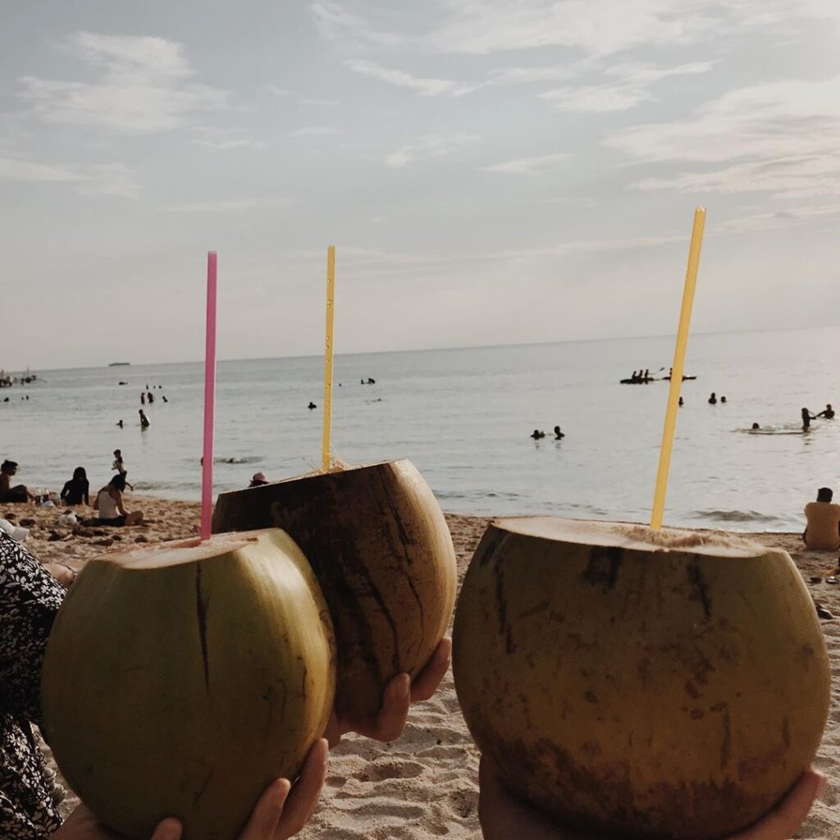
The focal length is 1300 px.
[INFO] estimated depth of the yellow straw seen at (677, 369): 24.7 inches
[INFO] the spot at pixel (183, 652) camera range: 22.1 inches
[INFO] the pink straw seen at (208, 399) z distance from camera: 25.0 inches
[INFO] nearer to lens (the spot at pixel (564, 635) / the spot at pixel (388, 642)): the spot at pixel (564, 635)
